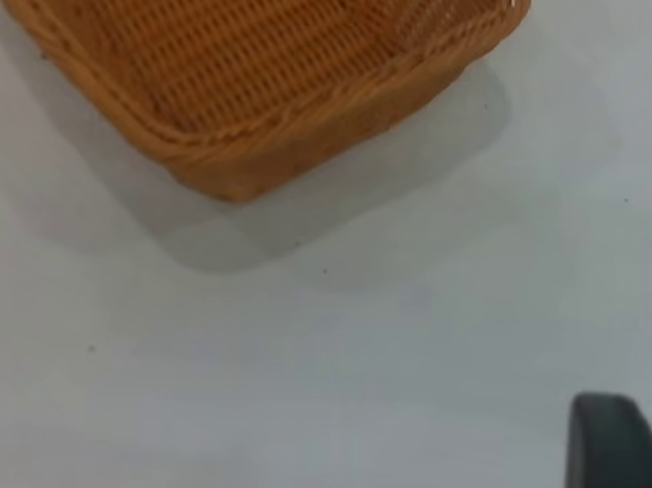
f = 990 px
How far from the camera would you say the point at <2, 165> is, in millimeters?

505 mm

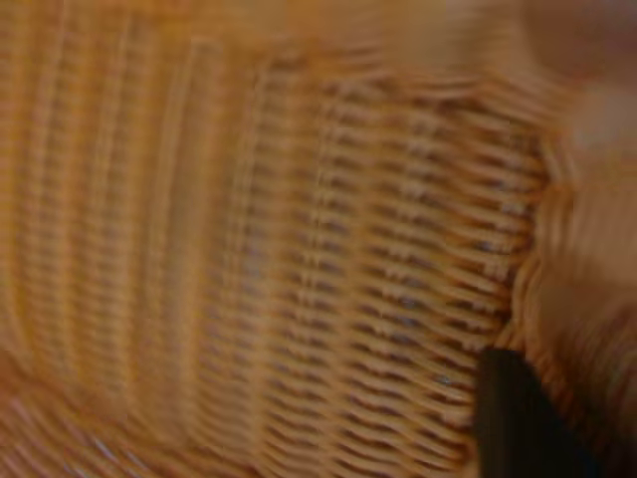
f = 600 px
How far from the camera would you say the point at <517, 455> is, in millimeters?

89 mm

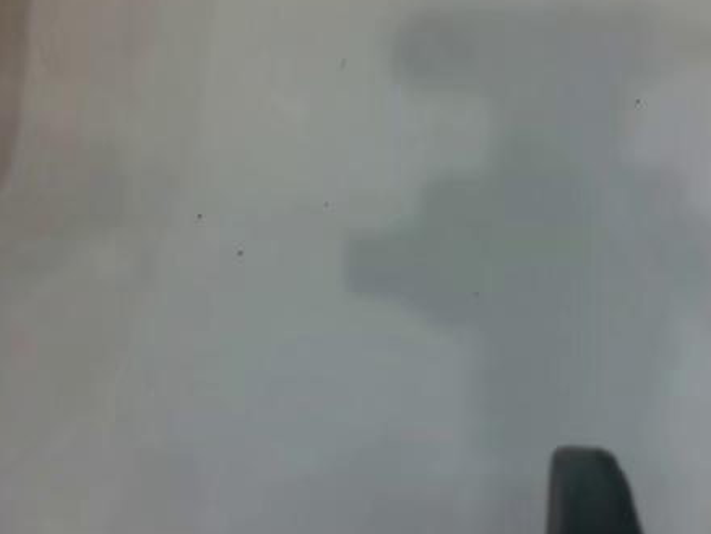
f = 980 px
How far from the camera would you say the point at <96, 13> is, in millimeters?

361 mm

